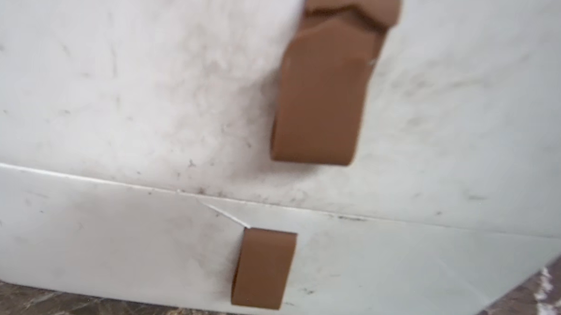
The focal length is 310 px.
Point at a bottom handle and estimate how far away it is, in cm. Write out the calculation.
Pixel: (265, 269)
Edges: (237, 263), (288, 274)
Apparent size = √((288 − 237)² + (274 − 263)²) = 52 px
Actual size ≈ 2.1 cm
Distance from the camera = focal length × actual size / apparent size = 310 × 2.1 / 52 = 12.5 cm
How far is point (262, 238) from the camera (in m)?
0.113
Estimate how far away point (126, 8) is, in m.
0.068
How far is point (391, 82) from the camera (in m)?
0.077
